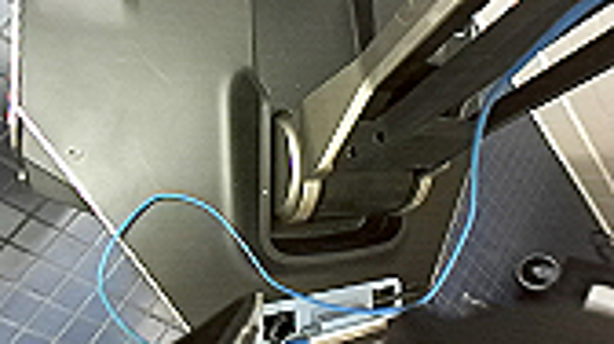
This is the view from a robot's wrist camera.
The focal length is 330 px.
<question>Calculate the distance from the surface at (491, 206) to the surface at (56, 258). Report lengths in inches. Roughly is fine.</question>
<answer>About 48 inches, straight-line.</answer>
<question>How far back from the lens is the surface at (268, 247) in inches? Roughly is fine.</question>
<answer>The surface at (268, 247) sits about 14 inches away.</answer>
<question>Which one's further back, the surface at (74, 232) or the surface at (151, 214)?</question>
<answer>My answer is the surface at (74, 232).</answer>
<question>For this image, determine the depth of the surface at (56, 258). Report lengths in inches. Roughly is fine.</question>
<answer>23 inches or so.</answer>
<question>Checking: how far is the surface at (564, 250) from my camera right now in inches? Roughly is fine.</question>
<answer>Roughly 53 inches.</answer>
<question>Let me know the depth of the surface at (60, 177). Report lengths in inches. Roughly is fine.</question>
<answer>Depth: 13 inches.</answer>
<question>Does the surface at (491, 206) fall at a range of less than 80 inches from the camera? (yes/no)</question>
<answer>Yes.</answer>
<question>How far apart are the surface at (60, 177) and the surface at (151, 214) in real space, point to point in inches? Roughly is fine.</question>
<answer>They're about 4 inches apart.</answer>
